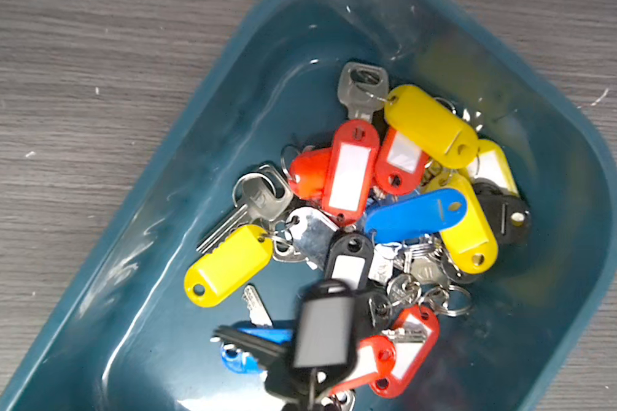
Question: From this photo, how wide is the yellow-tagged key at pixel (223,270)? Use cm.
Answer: Width-wise, the yellow-tagged key at pixel (223,270) comes in at 2.1cm.

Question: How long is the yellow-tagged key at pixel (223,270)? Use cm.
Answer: The maximum extent of the yellow-tagged key at pixel (223,270) is roughly 4.8cm.

